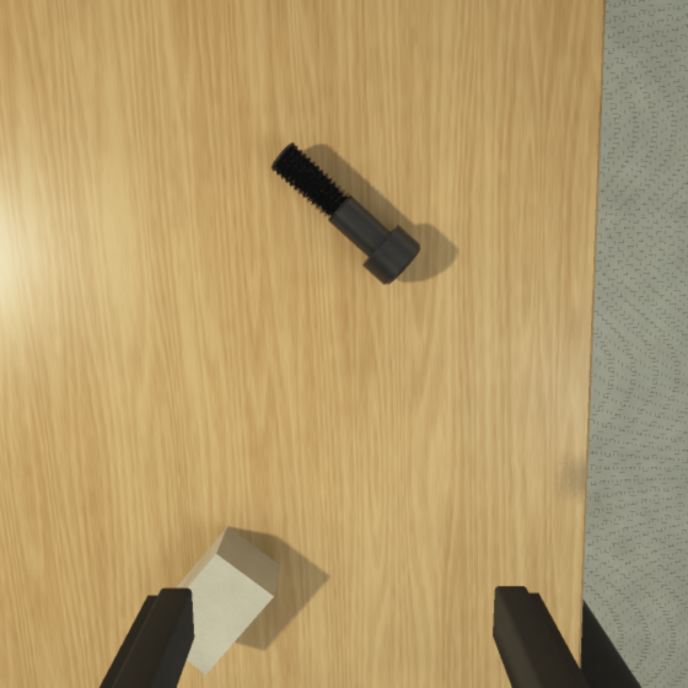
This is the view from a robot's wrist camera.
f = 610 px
Compute the depth of the bolt at (349,216) in camera coordinates.

26.9 centimeters.

distance from camera to the block at (226,595)?

The camera is 29.1 centimeters from the block at (226,595).

Please report the distance between the lens and the point at (3,299).

It's about 29.6 centimeters away.

16 centimeters — is the point at (573,311) closer than that to the camera? (yes/no)

No

distance camera the point at (393,35)

27.5 centimeters or so.

